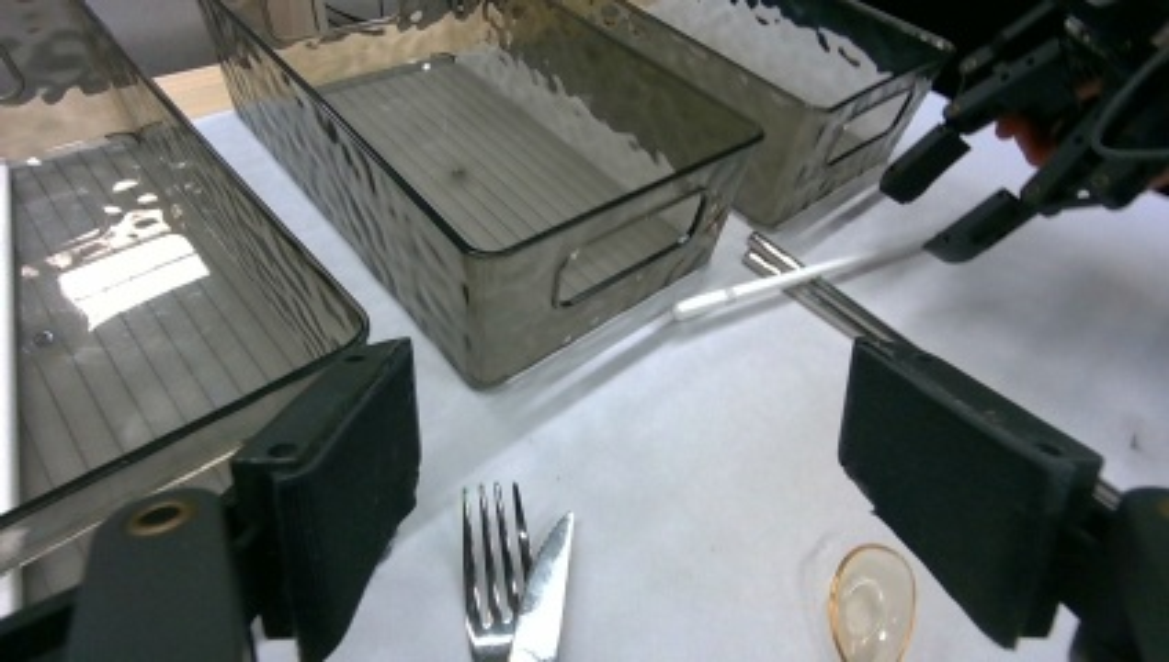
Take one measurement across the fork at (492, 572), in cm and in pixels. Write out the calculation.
Actual size ≈ 2.1 cm
Opposite edges: (464, 572), (527, 572)
Apparent size = 527 − 464 = 63 px
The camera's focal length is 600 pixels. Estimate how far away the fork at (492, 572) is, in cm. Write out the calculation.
Distance = focal length × actual size ÷ apparent size = 600 × 2.1 ÷ 63 = 20.0 cm
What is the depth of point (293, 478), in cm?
6.2
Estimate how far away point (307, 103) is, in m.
0.243
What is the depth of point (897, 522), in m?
0.087
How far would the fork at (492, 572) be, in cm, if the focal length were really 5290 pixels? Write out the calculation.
Distance = focal length × actual size ÷ apparent size = 5290 × 2.1 ÷ 63 = 176.3 cm
